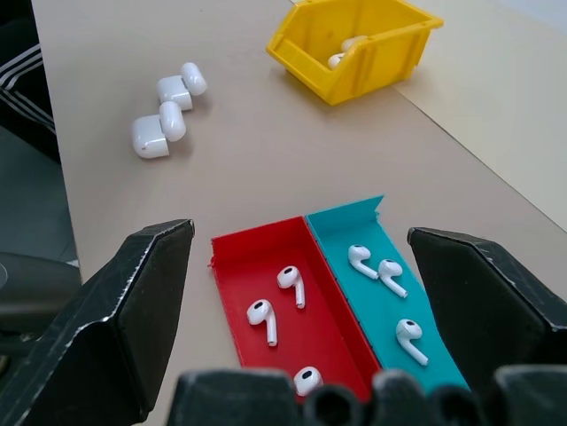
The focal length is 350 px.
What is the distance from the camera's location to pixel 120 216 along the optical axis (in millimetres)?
287

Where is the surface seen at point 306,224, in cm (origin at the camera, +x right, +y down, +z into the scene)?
(2.0, 0.9, 25.7)

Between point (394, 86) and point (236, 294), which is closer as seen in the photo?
point (236, 294)

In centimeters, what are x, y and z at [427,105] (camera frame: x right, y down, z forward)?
(17.8, -12.7, 41.6)

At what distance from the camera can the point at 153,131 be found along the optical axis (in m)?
0.329

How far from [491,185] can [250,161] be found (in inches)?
9.24

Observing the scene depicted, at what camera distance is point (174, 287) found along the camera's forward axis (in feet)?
0.269

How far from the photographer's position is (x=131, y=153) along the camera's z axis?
336 mm

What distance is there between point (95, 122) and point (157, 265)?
0.352 meters

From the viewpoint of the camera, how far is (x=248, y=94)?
0.409 m

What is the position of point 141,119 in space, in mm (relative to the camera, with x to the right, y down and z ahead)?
(-134, -90, 339)

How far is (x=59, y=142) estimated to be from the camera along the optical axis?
341 millimetres

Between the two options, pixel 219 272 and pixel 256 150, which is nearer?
pixel 219 272

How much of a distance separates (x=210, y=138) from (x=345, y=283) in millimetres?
199

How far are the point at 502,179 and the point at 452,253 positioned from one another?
32.1 centimetres

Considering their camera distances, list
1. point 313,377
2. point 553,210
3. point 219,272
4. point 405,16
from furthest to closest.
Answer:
point 405,16, point 553,210, point 219,272, point 313,377

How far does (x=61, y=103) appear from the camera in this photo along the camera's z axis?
1.256 feet

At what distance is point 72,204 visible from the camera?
0.292 metres

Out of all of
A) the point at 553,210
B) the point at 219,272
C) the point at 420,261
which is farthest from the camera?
the point at 553,210

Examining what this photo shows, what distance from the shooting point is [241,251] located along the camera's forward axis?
0.850ft

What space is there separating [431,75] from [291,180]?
27.9 centimetres

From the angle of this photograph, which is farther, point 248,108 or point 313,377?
point 248,108

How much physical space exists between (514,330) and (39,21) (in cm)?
65.9
